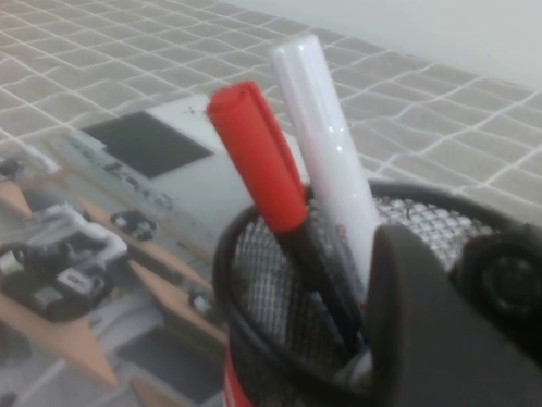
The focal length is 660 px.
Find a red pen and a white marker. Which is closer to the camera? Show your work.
Red pen: at (239, 113), depth: about 12.0 cm
White marker: at (339, 183), depth: about 17.0 cm
Depths: 12.0 < 17.0
Closer to the camera: red pen
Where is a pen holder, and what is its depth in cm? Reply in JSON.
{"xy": [285, 358], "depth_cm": 13.3}
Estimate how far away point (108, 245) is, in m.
0.298
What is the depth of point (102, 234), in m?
0.305
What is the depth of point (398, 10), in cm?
65.3
